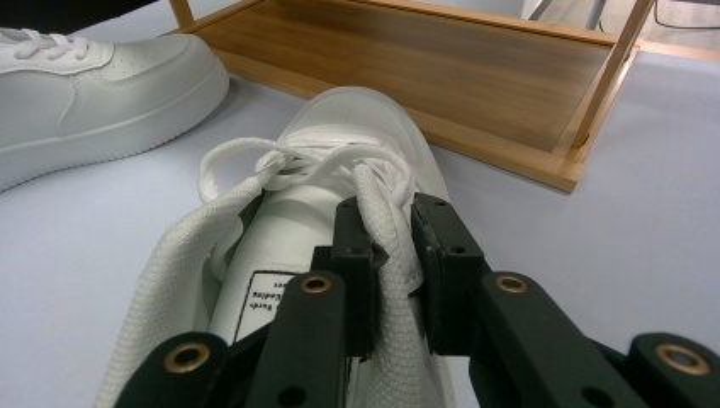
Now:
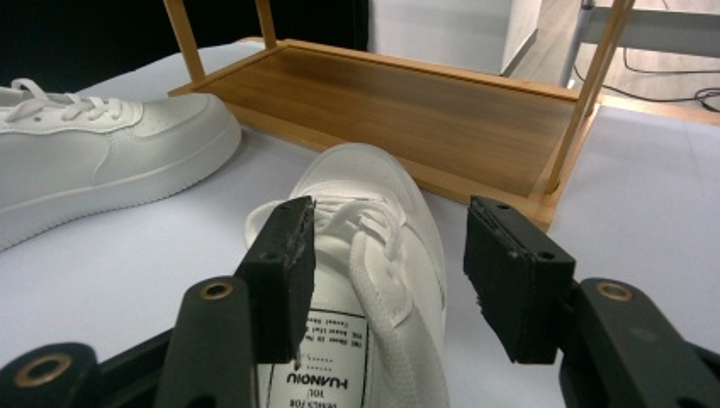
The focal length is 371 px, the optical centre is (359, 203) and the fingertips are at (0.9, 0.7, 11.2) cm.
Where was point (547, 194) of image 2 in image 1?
[574, 149]
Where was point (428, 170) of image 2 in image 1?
[438, 122]
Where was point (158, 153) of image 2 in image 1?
[133, 100]
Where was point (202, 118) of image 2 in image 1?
[182, 60]
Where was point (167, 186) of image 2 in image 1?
[145, 138]
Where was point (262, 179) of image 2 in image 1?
[252, 131]
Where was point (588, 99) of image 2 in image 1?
[628, 42]
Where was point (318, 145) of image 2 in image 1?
[314, 94]
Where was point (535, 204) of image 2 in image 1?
[560, 160]
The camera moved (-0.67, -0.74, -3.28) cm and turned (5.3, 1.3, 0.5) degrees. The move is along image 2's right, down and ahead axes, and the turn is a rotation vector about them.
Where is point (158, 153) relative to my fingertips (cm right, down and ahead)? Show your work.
In image 1: (133, 100)
Lens distortion: small
Corrected for the turn = (133, 100) rotated by (-5.3, -1.3, -0.5) degrees = (125, 137)
Shift in x = 125 - 158 = -33 px
Pixels from centre = 125 - 359 = -234 px
Depth = (focal length · move right - pixels from centre · move ahead) / shift = (371 · (-0.67) - (-234) · (-3.28)) / (-33) = (-248.57 - 767.52) / (-33) = -1016.09 / (-33) = 30.8 cm
Right of the camera ≈ -16.8 cm
Down from the camera ≈ -4.2 cm
Offset = (right, down, depth) - fingertips = (-16.8, -4.2, 30.8) - (0.9, 0.7, 11.2) = (-17.7, -4.9, 19.6) cm
If I closed now, would that point be between the fingertips? no
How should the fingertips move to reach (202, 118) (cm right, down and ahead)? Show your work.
In image 1: (182, 60)
Lens distortion: small
Corrected for the turn = (182, 60) rotated by (-5.3, -1.3, -0.5) degrees = (176, 98)
Shift in x = 176 - 202 = -26 px
Pixels from centre = 176 - 359 = -183 px
Depth = (focal length · move right - pixels from centre · move ahead) / shift = (371 · (-0.67) - (-183) · (-3.28)) / (-26) = (-248.57 - 600.24) / (-26) = -848.81 / (-26) = 32.6 cm
Right of the camera = (x - centre x) · depth / focal length = (202 - 359) · 32.6 / 371 = -13.8 cm
Down from the camera = (y - centre y) · depth / focal length = (118 - 203) · 32.6 / 371 = -7.5 cm
Offset = (right, down, depth) - fingertips = (-13.8, -7.5, 32.6) - (0.9, 0.7, 11.2) = (-14.7, -8.2, 21.4) cm
If I closed now, would that point be between the fingertips? no
